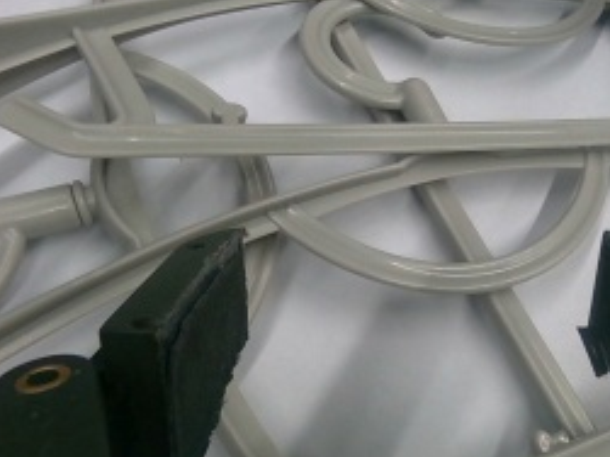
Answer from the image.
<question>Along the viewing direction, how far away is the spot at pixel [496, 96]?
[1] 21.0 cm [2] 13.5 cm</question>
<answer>1</answer>
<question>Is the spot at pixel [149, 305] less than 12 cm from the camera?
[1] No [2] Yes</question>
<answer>2</answer>
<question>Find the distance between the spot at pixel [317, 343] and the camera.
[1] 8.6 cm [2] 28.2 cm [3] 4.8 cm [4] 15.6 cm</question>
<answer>4</answer>
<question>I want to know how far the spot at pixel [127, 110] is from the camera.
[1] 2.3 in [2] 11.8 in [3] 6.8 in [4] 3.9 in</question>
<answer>3</answer>
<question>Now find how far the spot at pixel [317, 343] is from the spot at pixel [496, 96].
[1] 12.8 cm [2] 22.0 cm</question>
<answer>1</answer>
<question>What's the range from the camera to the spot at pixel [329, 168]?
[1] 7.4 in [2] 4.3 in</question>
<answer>1</answer>
